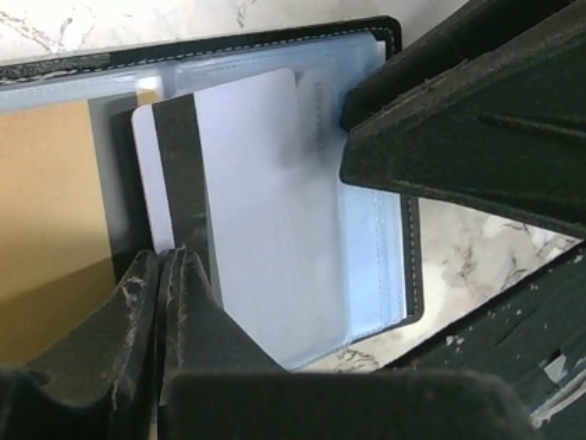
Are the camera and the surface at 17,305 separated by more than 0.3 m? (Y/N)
N

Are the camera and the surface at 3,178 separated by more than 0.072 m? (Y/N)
Y

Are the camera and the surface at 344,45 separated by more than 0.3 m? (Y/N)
N

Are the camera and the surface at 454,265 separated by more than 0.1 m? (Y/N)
Y

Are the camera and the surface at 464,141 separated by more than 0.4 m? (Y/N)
N

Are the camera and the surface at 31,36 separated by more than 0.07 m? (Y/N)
Y

